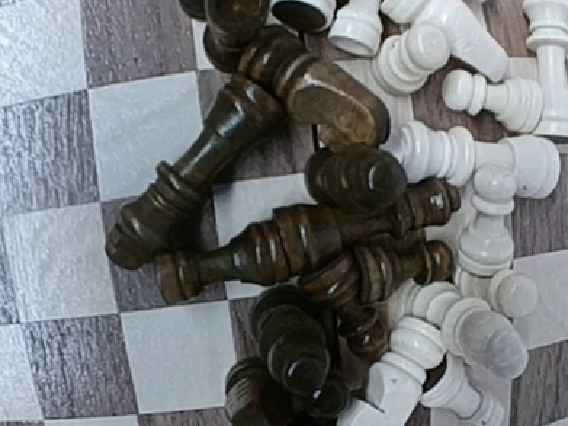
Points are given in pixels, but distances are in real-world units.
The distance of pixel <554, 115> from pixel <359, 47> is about 5.9cm.
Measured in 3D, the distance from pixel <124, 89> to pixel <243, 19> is 4.2cm.
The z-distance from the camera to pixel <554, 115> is 12.4cm.
